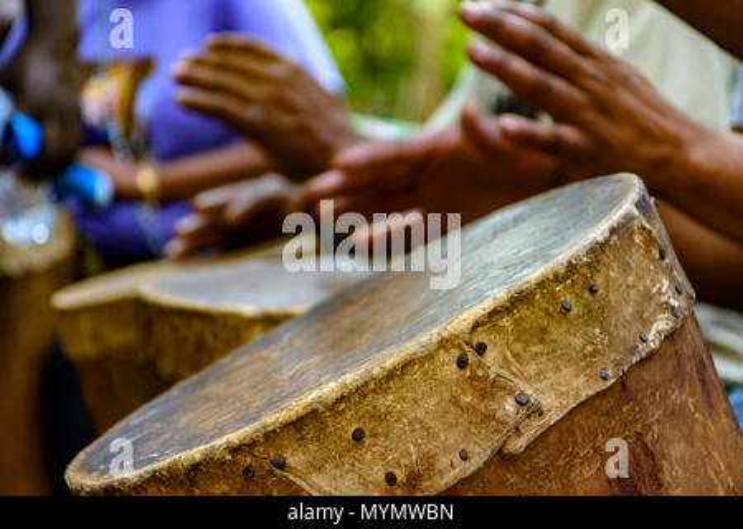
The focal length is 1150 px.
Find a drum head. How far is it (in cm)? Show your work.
Pixel: (420, 364)
Endpoints: (73, 488), (672, 255)
Apparent span = √((672 − 73)² + (488 − 255)²) = 643 px
Physical span ≈ 31.0 cm
Distance = focal length × physical span / apparent span = 1150 × 31.0 / 643 = 55.4 cm
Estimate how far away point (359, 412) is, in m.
0.544
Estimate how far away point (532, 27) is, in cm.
70.6
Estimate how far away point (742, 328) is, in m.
0.778
